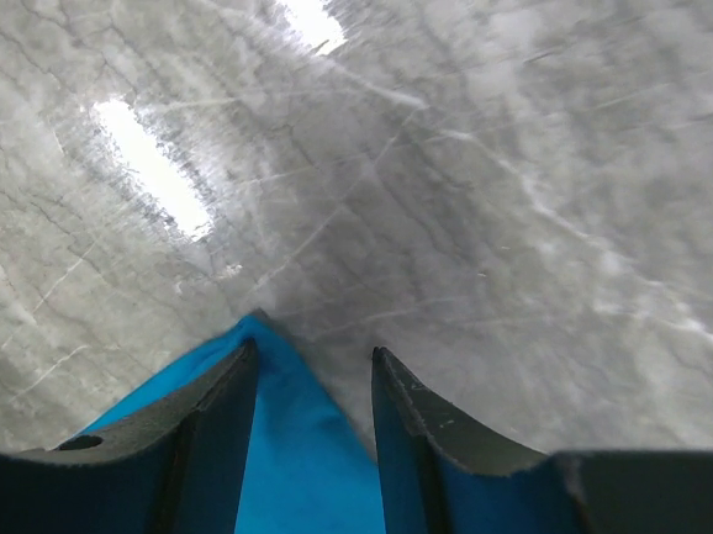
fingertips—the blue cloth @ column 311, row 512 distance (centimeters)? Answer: 6.7
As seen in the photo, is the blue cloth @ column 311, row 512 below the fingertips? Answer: yes
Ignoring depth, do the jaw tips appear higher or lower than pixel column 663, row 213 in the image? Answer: lower
